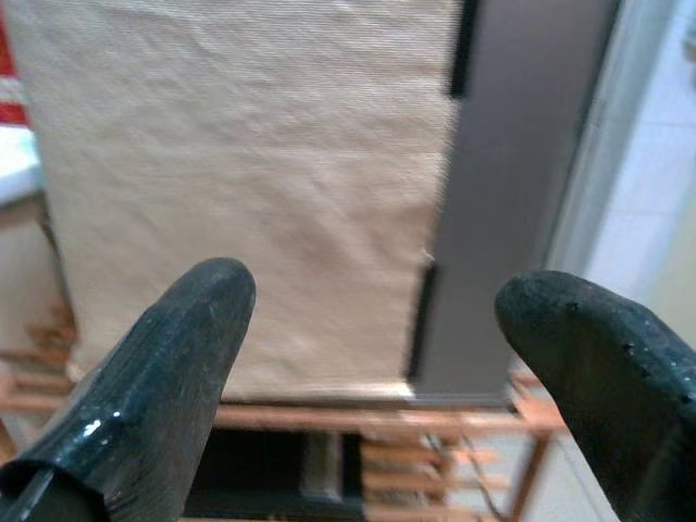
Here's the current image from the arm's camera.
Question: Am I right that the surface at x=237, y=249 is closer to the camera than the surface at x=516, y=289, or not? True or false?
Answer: False

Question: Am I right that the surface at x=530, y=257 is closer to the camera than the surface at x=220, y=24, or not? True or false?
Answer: False

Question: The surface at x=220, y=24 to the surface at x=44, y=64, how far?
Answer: Estimated: 12.5 cm.

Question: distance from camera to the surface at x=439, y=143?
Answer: The camera is 31.1 cm from the surface at x=439, y=143.

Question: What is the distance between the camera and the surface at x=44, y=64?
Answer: 29.6 cm or so.

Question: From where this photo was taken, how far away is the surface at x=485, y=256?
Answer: It's about 35.0 cm away.

